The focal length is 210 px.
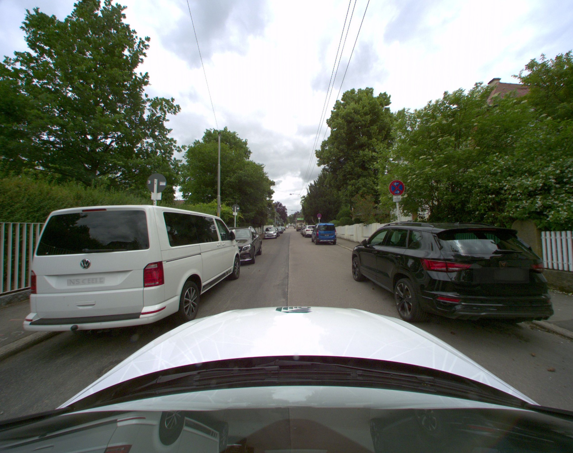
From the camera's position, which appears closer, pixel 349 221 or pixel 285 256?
pixel 285 256

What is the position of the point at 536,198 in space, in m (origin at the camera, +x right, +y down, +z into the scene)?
(5.62, -0.60, 4.91)

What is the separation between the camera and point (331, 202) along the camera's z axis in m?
42.1

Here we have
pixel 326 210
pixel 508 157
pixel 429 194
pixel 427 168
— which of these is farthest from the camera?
pixel 326 210

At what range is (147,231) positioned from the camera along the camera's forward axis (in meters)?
2.92

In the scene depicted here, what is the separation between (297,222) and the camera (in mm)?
60026

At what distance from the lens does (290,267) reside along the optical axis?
317 inches

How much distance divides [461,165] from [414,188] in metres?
1.80

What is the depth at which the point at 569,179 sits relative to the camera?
4.61m

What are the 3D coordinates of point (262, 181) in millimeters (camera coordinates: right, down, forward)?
(-2976, -4539, 22483)

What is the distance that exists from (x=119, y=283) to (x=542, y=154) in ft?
32.1

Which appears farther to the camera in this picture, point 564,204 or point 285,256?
point 285,256

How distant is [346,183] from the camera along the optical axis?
26.2 m

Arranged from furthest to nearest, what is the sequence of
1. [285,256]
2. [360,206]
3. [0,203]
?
[360,206] → [285,256] → [0,203]

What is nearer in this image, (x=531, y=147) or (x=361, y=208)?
(x=531, y=147)

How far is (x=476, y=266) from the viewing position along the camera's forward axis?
288cm

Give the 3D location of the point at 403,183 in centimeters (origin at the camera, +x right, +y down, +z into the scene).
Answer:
(417, -151, 793)

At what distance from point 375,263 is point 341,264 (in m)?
3.81

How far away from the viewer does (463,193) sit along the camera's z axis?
669cm

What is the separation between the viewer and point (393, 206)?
10700 millimetres

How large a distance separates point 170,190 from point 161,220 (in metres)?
23.3

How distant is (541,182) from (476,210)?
1953mm

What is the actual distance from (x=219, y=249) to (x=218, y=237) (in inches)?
13.1
